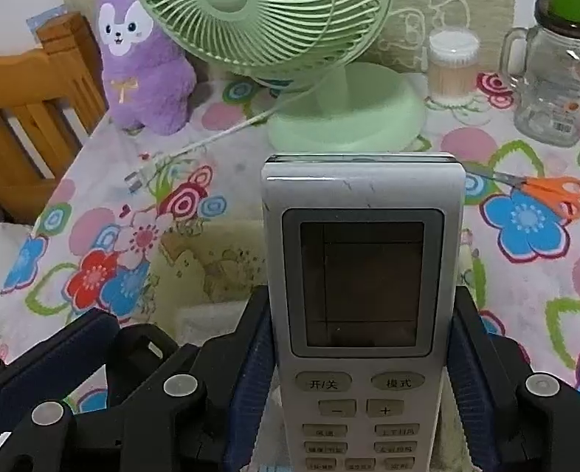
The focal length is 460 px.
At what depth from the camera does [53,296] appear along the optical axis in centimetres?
42.0

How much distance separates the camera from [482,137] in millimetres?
427

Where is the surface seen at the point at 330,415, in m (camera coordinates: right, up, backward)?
(0.010, -0.050, -0.120)

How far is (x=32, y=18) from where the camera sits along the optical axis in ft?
1.839

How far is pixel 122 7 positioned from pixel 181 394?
0.506m

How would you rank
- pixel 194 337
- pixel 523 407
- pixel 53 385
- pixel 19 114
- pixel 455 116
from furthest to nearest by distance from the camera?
1. pixel 19 114
2. pixel 455 116
3. pixel 194 337
4. pixel 53 385
5. pixel 523 407

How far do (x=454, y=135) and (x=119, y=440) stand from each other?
0.438 m

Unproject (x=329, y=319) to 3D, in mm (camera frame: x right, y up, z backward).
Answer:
(9, -20, -107)

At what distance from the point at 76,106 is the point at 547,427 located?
2.357 ft

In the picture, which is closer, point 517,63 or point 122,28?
point 517,63

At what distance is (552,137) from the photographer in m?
0.387

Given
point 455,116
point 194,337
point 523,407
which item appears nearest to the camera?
point 523,407

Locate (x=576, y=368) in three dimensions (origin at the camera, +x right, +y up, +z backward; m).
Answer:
(0.200, -0.102, -0.270)

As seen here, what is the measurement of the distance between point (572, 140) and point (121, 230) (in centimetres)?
47.2

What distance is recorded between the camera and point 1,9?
21.62 inches

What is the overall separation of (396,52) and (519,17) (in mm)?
160

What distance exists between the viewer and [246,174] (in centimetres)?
46.5

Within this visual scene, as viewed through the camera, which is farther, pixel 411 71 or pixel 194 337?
pixel 411 71

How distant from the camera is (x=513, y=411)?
69mm

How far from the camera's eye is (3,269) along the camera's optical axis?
542 millimetres

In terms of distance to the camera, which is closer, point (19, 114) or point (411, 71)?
point (411, 71)

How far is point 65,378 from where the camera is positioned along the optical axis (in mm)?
127

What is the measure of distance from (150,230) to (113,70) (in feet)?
0.675
